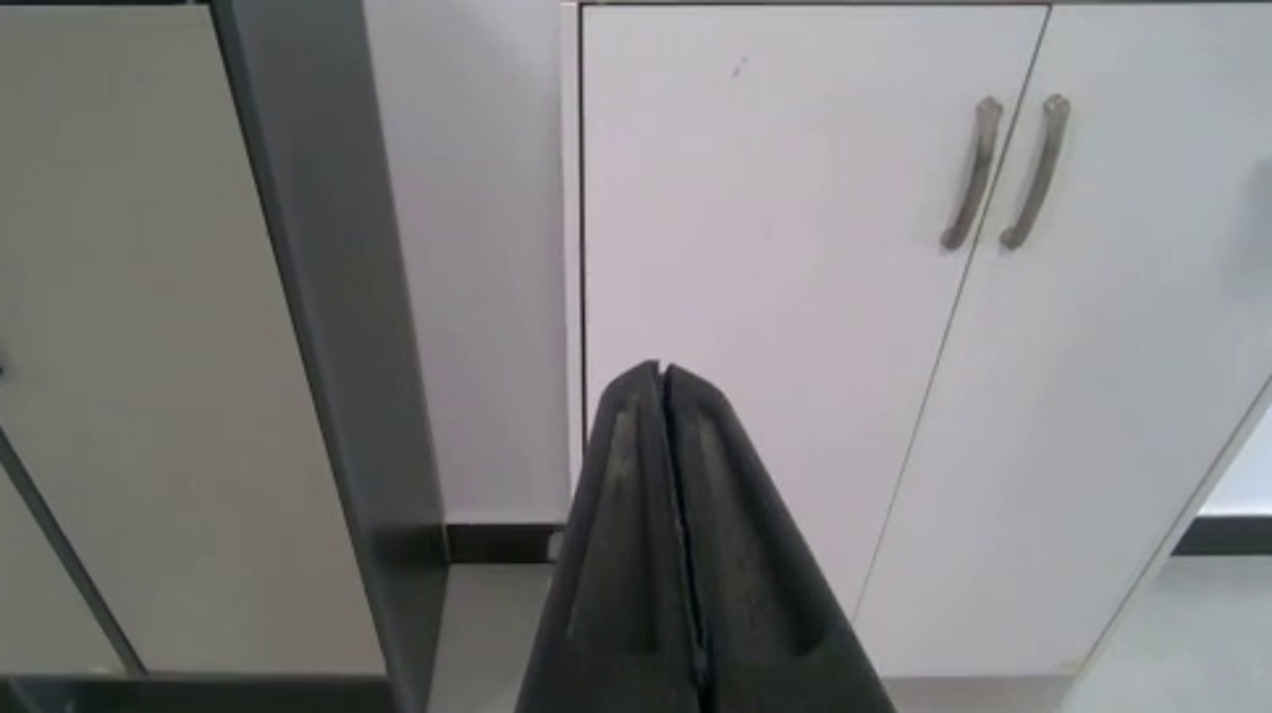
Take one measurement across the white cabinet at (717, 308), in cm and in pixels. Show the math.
True span ≈ 23.8 cm
Edges: (583, 308), (950, 308)
Span in pixels = 950 − 583 = 367 px
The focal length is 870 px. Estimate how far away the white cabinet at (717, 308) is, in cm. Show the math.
Distance = focal length × true span / span in pixels = 870 × 23.8 / 367 = 56.4 cm
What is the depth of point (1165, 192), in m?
0.51
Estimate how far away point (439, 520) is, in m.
1.05
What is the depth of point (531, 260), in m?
0.85
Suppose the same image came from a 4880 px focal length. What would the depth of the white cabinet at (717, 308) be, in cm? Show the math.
Distance = focal length × true span / span in pixels = 4880 × 23.8 / 367 = 316.5 cm
